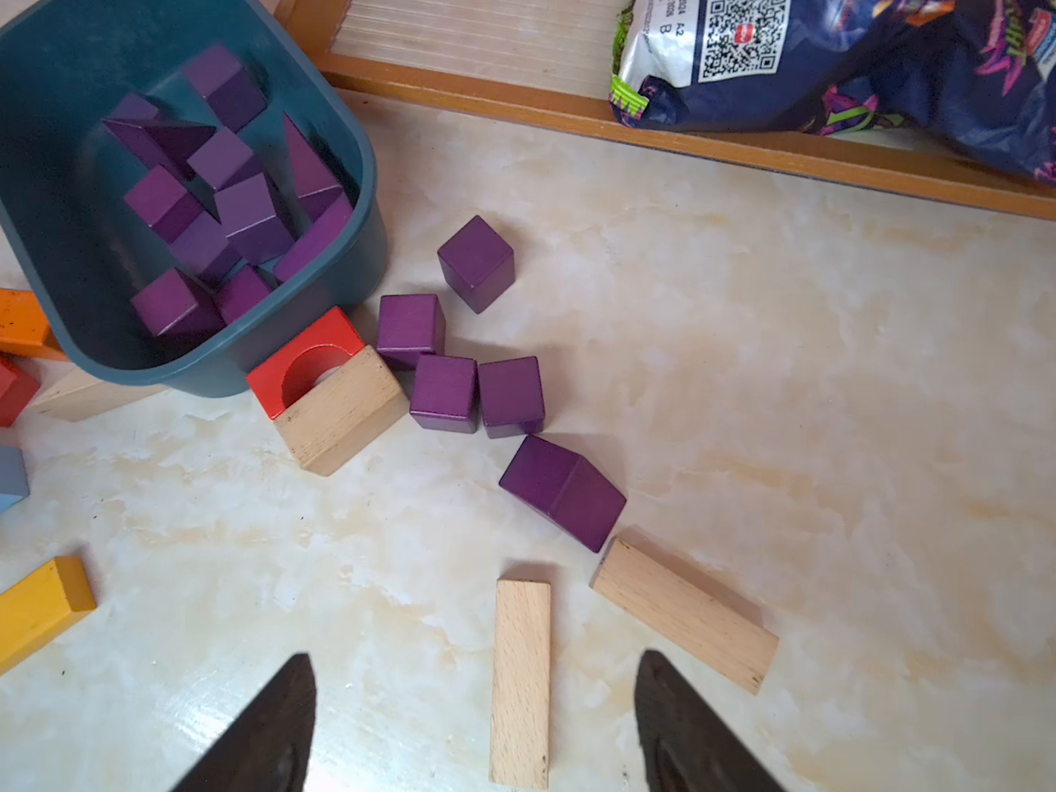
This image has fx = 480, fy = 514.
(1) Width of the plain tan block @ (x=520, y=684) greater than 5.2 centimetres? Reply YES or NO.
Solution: NO
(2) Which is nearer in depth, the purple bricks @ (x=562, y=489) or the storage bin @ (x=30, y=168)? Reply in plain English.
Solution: The purple bricks are in front.
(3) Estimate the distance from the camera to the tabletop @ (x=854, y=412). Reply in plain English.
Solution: It's roughly 23.4 centimetres from the lens.
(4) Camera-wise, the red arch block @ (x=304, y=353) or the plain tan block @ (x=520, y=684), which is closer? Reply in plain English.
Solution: The plain tan block, by the look of it.
